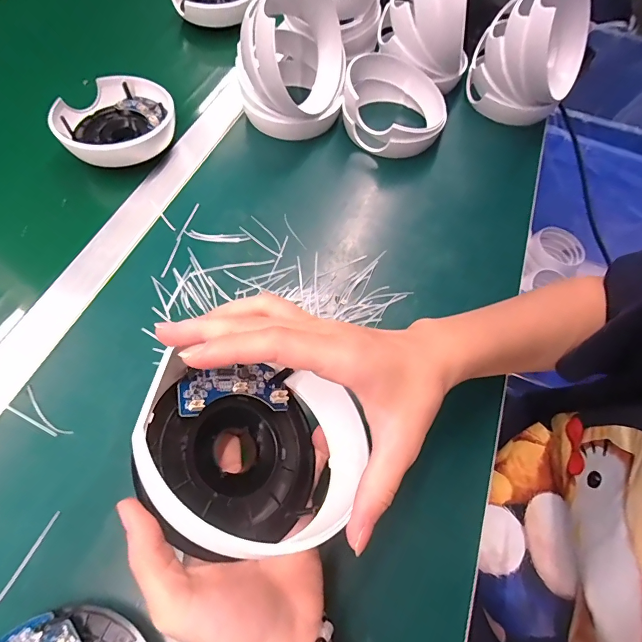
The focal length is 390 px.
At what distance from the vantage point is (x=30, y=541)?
24.4 centimetres

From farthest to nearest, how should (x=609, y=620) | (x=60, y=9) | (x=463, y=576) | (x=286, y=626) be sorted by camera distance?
(x=60, y=9) > (x=463, y=576) > (x=609, y=620) > (x=286, y=626)

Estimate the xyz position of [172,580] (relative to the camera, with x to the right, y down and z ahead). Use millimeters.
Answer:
(-63, 110, 164)

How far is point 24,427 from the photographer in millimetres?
276

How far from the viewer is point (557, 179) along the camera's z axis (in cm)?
82.3

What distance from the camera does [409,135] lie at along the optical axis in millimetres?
403

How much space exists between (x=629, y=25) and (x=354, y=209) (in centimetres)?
122.7

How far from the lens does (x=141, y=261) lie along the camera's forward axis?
35.5 centimetres

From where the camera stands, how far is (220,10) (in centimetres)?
49.8

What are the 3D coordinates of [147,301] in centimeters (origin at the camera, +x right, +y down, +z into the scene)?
(-14.8, -1.7, 33.1)

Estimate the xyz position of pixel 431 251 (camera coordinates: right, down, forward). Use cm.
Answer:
(10.8, -6.8, 37.5)

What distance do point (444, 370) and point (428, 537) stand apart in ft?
0.477

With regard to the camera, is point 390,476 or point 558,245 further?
point 558,245

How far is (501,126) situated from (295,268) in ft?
1.129

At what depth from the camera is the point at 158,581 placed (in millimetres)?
163

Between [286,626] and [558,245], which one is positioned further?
[558,245]

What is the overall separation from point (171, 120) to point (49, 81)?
73.9 cm

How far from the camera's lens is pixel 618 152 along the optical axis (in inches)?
28.54

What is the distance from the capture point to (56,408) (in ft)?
0.933

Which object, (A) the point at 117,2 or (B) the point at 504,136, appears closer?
(B) the point at 504,136

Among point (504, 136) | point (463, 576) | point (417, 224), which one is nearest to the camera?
point (463, 576)

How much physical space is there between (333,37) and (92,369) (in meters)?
0.410

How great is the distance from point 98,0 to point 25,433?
94.3 centimetres
